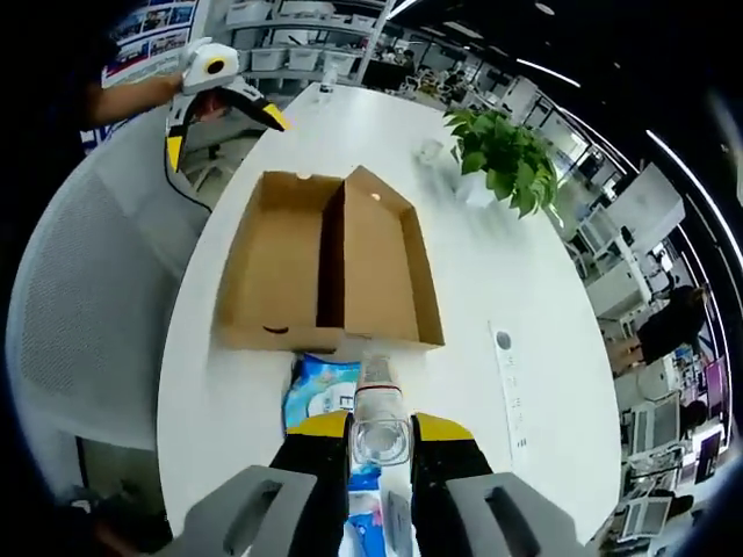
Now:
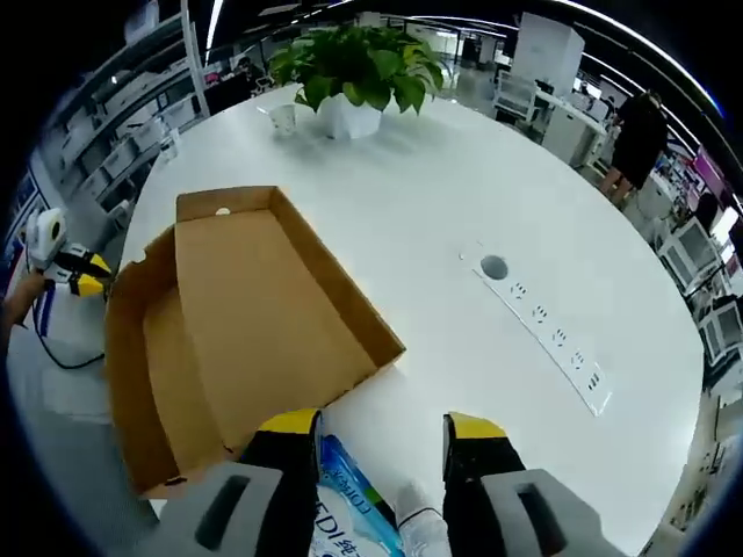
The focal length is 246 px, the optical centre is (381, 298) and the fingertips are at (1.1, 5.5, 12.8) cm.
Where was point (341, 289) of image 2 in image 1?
[426, 294]
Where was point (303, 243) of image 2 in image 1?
[415, 253]
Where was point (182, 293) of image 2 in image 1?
[345, 233]
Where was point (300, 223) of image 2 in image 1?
[419, 241]
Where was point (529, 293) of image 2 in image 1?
[514, 367]
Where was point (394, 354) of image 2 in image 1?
[435, 343]
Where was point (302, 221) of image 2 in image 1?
[421, 241]
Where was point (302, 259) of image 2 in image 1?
[407, 261]
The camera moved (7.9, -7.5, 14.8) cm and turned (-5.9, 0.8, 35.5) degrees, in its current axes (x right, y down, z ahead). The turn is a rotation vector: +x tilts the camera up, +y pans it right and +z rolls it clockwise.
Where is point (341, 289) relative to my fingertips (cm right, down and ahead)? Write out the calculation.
Match in image 1: (426, 294)
Lens distortion: small
Without the rotation = (426, 294) rotated by (5.9, -0.8, -35.5) degrees = (405, 245)
Shift in x = 405 - 341 = 64 px
Pixels from centre = 405 - 381 = 24 px
Depth = (focal length * move right - pixels from centre * move ahead) / shift = (246 * 7.9 - 24 * 14.8) / 64 = (1943.4 - 355.2) / 64 = 1588.2 / 64 = 24.8 cm
Right of the camera = (x - centre x) * depth / focal length = (341 - 381) * 24.8 / 246 = -4.0 cm
Down from the camera = (y - centre y) * depth / focal length = (289 - 298) * 24.8 / 246 = -0.9 cm
From the fingertips = (right, down, depth) - fingertips = (-4.0, -0.9, 24.8) - (1.1, 5.5, 12.8) = (-5.1, -6.4, 12.0) cm
Between the fingers? no
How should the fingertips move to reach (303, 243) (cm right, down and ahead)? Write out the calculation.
Match in image 1: (415, 253)
Lens distortion: too large to triangulate
Estimated depth ≈ 27.7 cm
Right of the camera ≈ -9.2 cm
Down from the camera ≈ -6.6 cm
From the fingertips = (right, down, depth) - fingertips = (-9.2, -6.6, 27.7) - (1.1, 5.5, 12.8) = (-10.3, -12.1, 14.9) cm
Between the fingers? no
